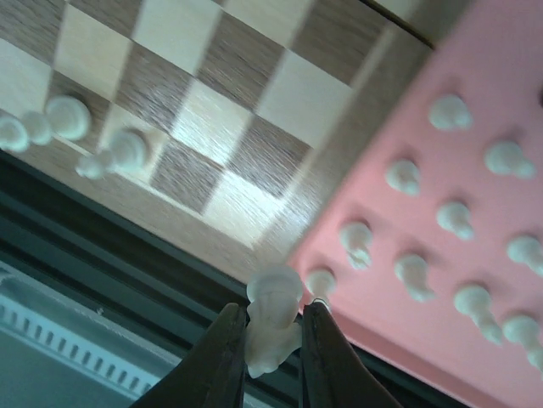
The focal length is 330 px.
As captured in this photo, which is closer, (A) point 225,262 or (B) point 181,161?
(B) point 181,161

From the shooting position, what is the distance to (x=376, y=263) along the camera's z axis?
194mm

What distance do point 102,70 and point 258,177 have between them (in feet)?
0.282

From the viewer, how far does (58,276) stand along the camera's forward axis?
0.241 meters

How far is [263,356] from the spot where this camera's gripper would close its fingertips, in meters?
0.010

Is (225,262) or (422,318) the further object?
(422,318)

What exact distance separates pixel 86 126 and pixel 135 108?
0.025 metres

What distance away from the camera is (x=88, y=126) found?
0.158 m

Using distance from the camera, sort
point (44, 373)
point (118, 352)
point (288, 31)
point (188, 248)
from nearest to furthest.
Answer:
1. point (288, 31)
2. point (188, 248)
3. point (118, 352)
4. point (44, 373)

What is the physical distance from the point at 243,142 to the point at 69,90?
0.086 m

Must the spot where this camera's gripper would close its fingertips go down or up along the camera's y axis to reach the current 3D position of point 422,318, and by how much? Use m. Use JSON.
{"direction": "down", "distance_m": 0.037}

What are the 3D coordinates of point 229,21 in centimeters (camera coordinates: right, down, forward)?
(-1.7, -7.4, 13.5)

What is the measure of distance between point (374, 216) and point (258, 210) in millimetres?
65

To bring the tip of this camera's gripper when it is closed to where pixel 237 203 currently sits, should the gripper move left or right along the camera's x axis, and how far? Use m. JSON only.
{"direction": "left", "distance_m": 0.019}

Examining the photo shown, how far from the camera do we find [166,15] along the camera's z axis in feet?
0.449

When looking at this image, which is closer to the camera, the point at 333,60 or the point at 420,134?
the point at 333,60

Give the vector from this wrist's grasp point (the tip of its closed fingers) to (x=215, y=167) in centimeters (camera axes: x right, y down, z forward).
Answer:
(-2.8, -5.1, 6.6)

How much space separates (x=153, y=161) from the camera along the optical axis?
16.5 cm

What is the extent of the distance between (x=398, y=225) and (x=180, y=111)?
128 millimetres

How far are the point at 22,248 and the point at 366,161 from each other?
0.241 meters

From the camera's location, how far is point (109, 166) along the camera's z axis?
147 mm

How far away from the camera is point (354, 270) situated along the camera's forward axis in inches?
7.81

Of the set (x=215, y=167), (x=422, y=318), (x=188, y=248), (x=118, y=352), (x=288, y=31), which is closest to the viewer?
(x=288, y=31)

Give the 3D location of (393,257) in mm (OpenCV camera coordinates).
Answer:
(70, 31, 191)

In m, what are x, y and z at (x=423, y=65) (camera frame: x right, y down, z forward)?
(0.061, -0.055, 0.132)

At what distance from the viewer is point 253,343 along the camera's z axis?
94mm

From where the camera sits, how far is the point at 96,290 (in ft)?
0.787
